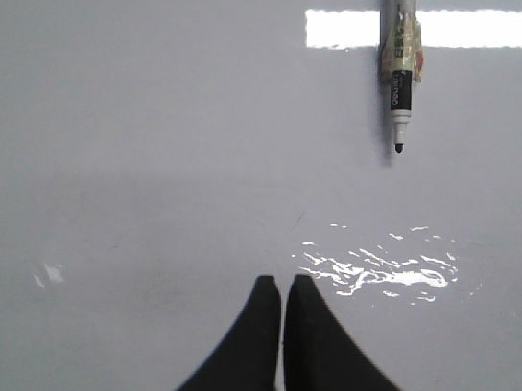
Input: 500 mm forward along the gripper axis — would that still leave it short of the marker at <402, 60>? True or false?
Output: false
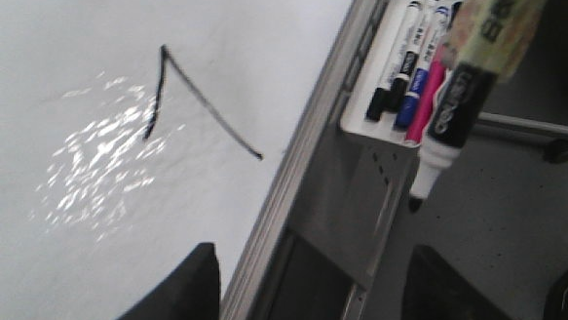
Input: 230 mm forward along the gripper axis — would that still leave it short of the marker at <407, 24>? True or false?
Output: true
